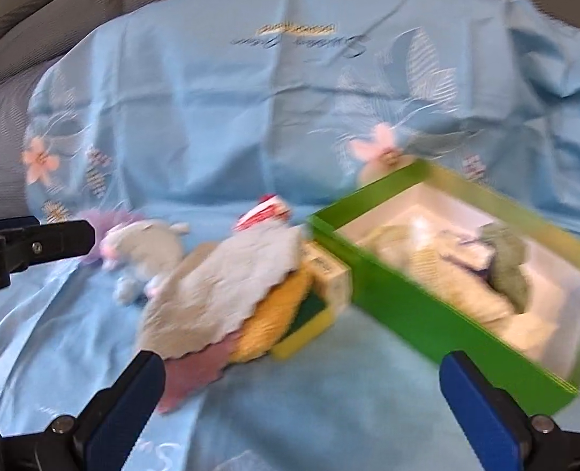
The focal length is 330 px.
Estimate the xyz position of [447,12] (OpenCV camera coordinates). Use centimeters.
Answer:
(19.5, -29.2, 31.3)

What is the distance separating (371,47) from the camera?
0.35m

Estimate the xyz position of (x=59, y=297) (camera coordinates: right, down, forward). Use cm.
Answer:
(-30.2, 7.4, 34.6)

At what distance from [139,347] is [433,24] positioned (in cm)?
46.9

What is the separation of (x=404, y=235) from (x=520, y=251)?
0.12 metres

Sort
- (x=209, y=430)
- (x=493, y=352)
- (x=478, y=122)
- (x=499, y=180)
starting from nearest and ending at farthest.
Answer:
(x=493, y=352), (x=209, y=430), (x=478, y=122), (x=499, y=180)

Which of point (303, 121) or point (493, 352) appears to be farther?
point (303, 121)

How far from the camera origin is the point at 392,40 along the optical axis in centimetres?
34.3

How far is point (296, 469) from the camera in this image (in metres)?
0.19

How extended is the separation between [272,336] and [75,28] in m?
0.78

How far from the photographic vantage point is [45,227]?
128 millimetres

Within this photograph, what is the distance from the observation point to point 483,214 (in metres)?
0.35

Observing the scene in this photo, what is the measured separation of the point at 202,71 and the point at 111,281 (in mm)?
302

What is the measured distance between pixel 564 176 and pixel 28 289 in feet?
2.77

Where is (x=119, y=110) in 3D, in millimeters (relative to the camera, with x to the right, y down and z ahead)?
(-270, -201, 442)

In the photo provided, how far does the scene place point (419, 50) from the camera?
33.7cm

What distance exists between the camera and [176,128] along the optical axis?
441 millimetres

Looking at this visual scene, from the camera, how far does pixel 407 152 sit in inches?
14.67

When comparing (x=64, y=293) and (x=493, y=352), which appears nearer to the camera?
(x=493, y=352)

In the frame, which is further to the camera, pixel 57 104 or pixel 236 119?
pixel 57 104

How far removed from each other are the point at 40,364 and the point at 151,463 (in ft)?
0.64

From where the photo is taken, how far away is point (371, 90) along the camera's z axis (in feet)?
1.20

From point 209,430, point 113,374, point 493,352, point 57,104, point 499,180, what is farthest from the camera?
point 57,104
